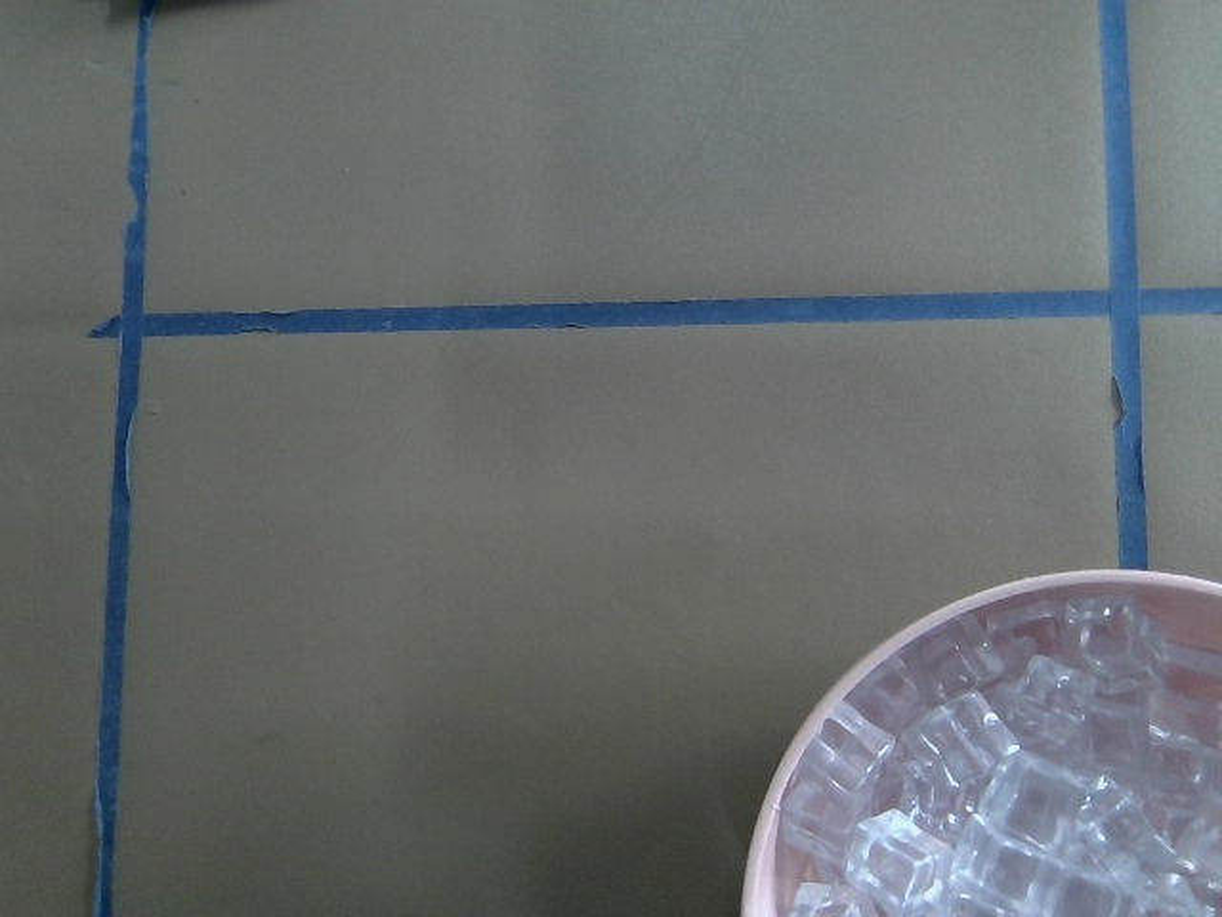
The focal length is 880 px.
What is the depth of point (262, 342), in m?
0.374
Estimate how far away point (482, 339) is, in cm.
36.4
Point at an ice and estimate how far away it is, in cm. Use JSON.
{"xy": [898, 860], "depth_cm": 27.3}
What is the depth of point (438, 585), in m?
0.358
